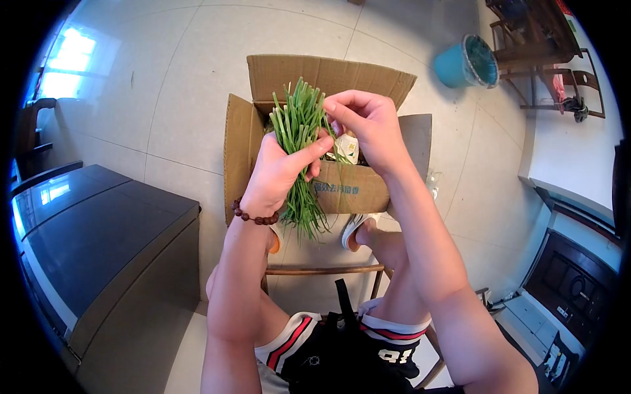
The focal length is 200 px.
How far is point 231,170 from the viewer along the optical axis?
0.366m

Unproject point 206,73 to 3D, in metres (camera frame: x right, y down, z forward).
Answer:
(-0.478, -0.501, 0.638)

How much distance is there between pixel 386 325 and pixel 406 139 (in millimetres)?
450

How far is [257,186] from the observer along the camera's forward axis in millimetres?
237

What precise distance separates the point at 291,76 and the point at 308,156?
0.821 ft

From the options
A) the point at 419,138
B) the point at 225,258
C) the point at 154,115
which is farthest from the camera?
the point at 154,115

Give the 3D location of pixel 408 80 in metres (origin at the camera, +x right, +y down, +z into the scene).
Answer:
(0.200, -0.254, 0.373)

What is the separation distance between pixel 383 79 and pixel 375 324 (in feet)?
1.872

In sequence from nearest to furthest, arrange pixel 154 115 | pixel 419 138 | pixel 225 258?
pixel 225 258 → pixel 419 138 → pixel 154 115

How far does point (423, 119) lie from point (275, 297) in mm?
1013

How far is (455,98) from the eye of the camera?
0.796 m

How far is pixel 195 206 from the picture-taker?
72.3 centimetres

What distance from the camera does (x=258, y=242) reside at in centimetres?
26.6

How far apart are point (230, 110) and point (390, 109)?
0.888ft

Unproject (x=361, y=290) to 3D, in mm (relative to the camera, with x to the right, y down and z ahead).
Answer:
(231, 551, 1026)

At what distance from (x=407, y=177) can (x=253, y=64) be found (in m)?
0.355

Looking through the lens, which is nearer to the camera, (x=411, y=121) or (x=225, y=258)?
(x=225, y=258)

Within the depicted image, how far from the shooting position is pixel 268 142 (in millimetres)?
241

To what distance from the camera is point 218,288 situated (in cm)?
24.5

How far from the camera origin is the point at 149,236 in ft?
2.219

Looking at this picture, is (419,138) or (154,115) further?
(154,115)

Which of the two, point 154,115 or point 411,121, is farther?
point 154,115

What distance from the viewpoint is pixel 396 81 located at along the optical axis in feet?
1.242
